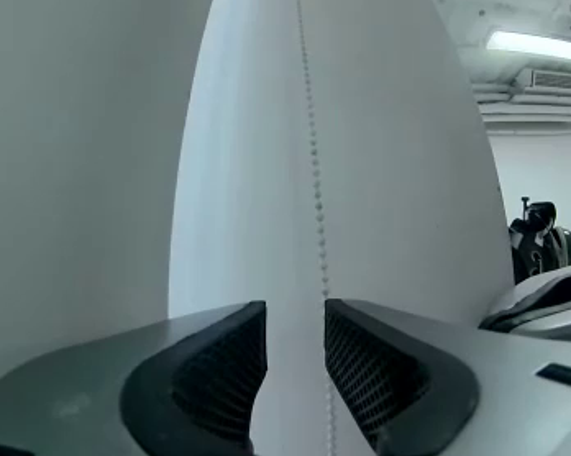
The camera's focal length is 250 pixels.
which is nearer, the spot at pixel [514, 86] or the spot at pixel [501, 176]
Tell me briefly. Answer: The spot at pixel [514, 86] is the nearer one.
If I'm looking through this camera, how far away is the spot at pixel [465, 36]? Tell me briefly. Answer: The depth is 4.1 feet.
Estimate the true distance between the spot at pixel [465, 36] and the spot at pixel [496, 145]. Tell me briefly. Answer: About 4.6 feet, straight-line.
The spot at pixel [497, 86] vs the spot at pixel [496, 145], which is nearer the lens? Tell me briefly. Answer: The closer one is the spot at pixel [497, 86].
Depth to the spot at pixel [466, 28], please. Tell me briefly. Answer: 3.9 feet from the camera.
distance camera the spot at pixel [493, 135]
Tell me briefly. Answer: It's 7.0 feet away.
